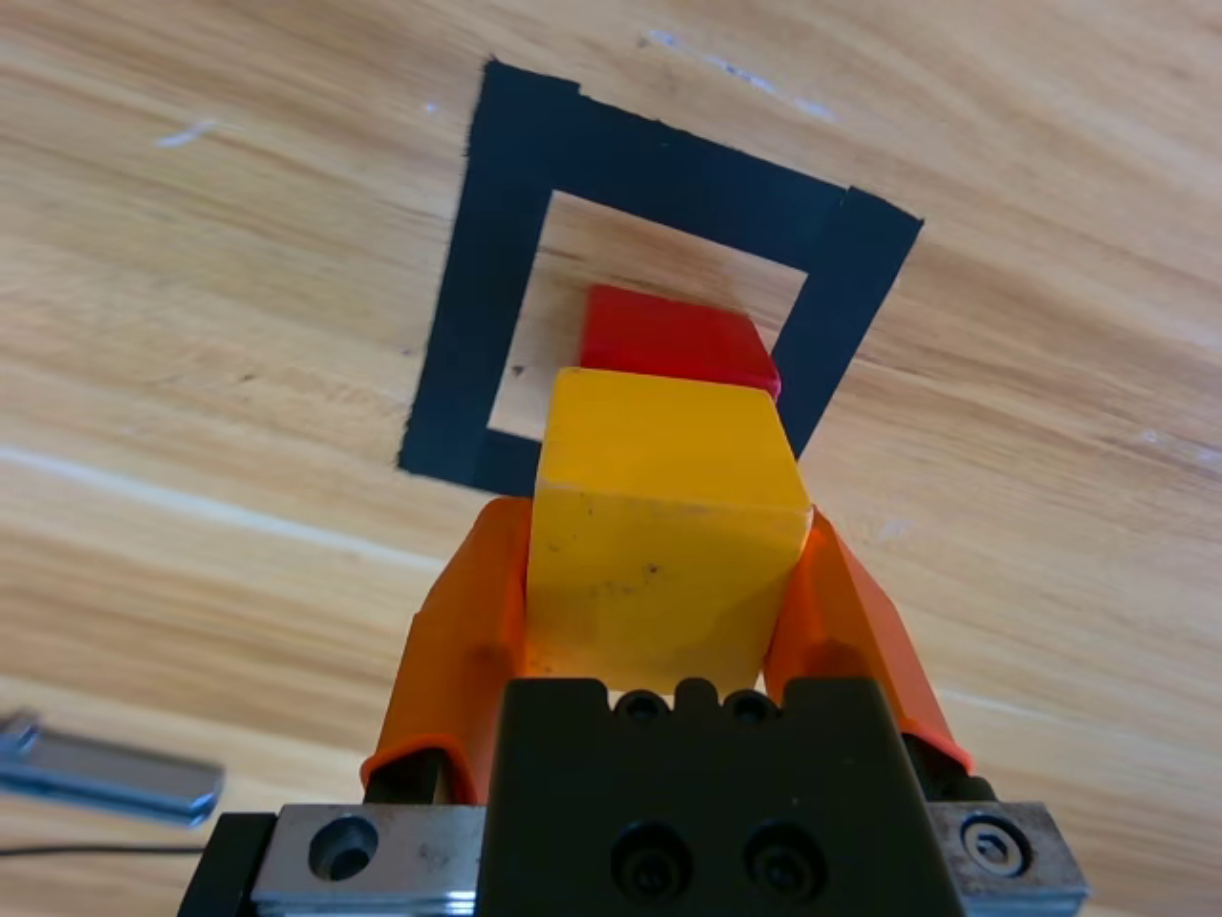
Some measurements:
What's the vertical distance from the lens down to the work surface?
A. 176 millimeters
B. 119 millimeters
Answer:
A
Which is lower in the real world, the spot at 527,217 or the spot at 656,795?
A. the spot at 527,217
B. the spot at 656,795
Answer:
A
